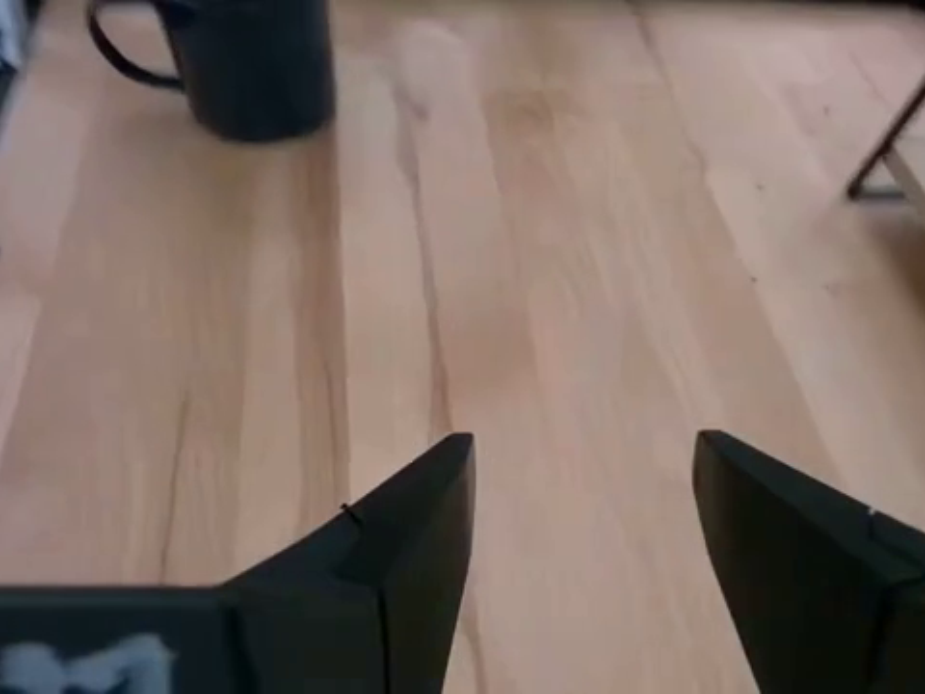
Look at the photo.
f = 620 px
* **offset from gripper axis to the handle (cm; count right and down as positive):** [-23.1, -7.9]
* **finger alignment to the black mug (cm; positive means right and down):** [-15.0, -9.0]
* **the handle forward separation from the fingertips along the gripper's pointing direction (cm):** 28.8
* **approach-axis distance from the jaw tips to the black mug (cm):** 25.0
